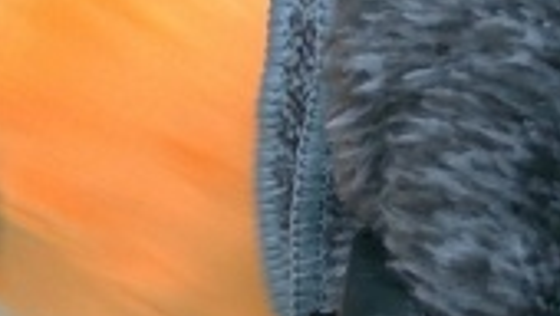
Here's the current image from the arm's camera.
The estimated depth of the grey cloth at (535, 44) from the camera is 6.9 cm.
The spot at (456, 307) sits 7.4 cm from the camera.
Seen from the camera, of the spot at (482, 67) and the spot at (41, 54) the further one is the spot at (41, 54).
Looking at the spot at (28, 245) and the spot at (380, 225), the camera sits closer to the spot at (380, 225).
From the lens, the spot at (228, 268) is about 14.4 cm away.
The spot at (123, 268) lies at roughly 15.0 cm from the camera.
